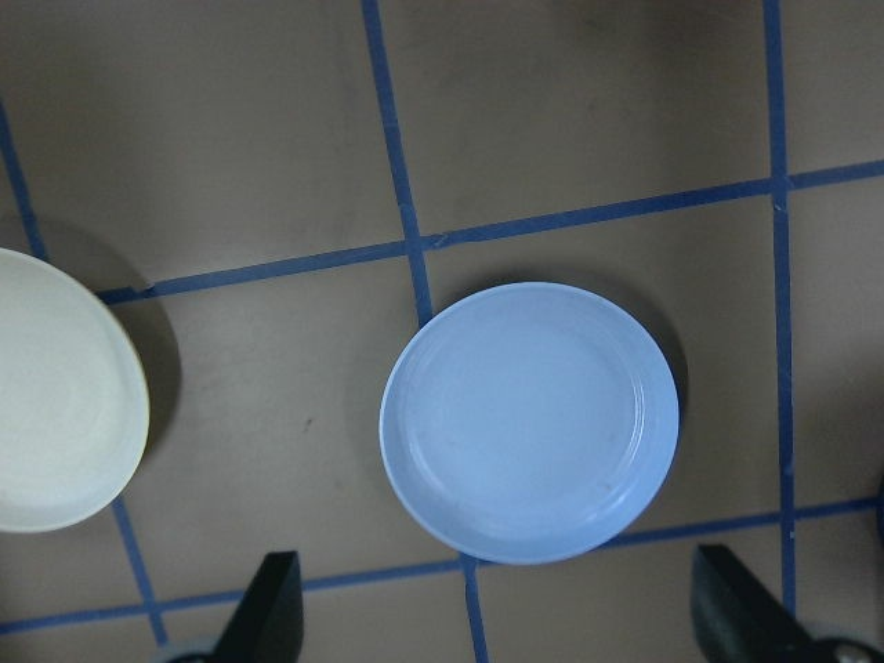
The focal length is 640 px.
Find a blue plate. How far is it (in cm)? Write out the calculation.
Position in the image: (529, 408)
Endpoints: (380, 423), (677, 423)
Span in pixels = 677 − 380 = 297 px
Physical span ≈ 20.0 cm
Distance = focal length × physical span / span in pixels = 640 × 20.0 / 297 = 43.1 cm
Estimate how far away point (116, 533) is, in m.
0.47
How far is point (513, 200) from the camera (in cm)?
41.3
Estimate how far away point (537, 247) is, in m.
0.42
